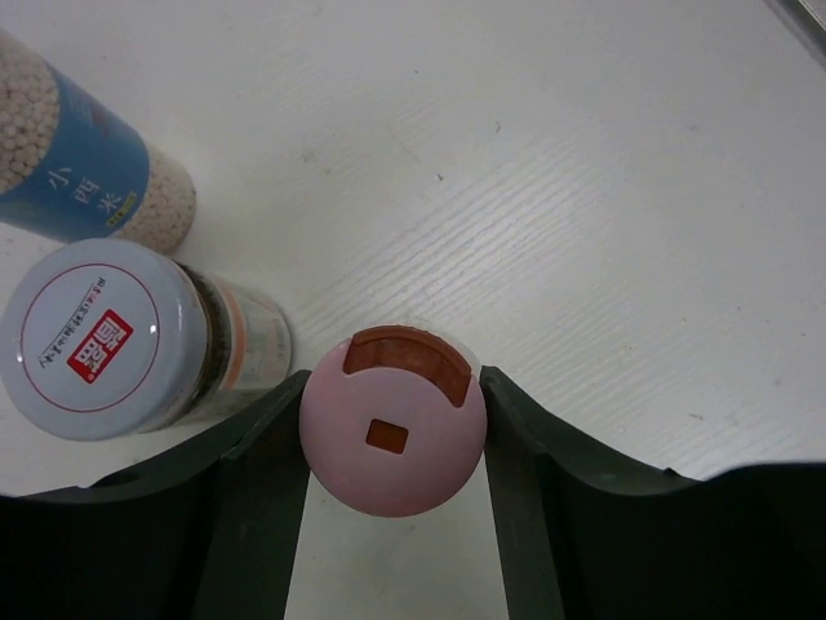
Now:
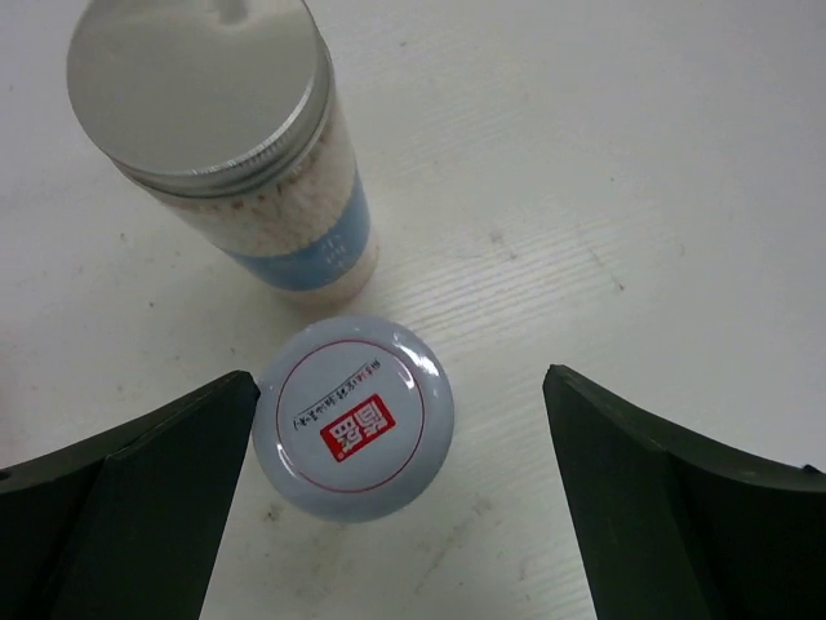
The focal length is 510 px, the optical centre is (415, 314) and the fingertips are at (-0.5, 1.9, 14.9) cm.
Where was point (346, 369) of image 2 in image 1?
[78, 293]
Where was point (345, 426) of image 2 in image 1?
[88, 349]
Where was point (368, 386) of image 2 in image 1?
[100, 305]
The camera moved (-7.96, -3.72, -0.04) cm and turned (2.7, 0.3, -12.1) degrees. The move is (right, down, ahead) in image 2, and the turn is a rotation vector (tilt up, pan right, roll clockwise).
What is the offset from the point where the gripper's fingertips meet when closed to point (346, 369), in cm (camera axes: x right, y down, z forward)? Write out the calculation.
Match in image 1: (78, 293)
Lens distortion: small
Without the rotation = (78, 293) rotated by (-2.7, -0.3, 12.1) degrees = (85, 246)
Disparity in x = 85 - 346 = -261 px
Pixels from centre = 85 - 415 = -330 px
Depth = (focal length * move right - pixels from centre * move ahead) / disparity = (510 * (-7.96) - (-330) * (-0.04)) / (-261) = (-4059.6 - 13.2) / (-261) = -4072.8 / (-261) = 15.6 cm
Right of the camera = (x - centre x) * depth / focal length = (346 - 415) * 15.6 / 510 = -2.1 cm
Down from the camera = (y - centre y) * depth / focal length = (369 - 314) * 15.6 / 510 = 1.7 cm
Offset = (right, down, depth) - fingertips = (-2.1, 1.7, 15.6) - (-0.5, 1.9, 14.9) = (-1.6, -0.2, 0.7) cm
Would the fingertips close on that exact spot? maybe
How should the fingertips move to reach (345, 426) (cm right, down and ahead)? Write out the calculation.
Match in image 1: (88, 349)
Lens distortion: small
Without the rotation = (88, 349) rotated by (-2.7, -0.3, 12.1) degrees = (81, 303)
Disparity in x = 81 - 345 = -264 px
Pixels from centre = 81 - 415 = -334 px
Depth = (focal length * move right - pixels from centre * move ahead) / disparity = (510 * (-7.96) - (-334) * (-0.04)) / (-264) = (-4059.6 - 13.36) / (-264) = -4072.96 / (-264) = 15.4 cm
Right of the camera = (x - centre x) * depth / focal length = (345 - 415) * 15.4 / 510 = -2.1 cm
Down from the camera = (y - centre y) * depth / focal length = (426 - 314) * 15.4 / 510 = 3.4 cm
Offset = (right, down, depth) - fingertips = (-2.1, 3.4, 15.4) - (-0.5, 1.9, 14.9) = (-1.6, 1.5, 0.5) cm
Would the fingertips close on that exact spot? maybe
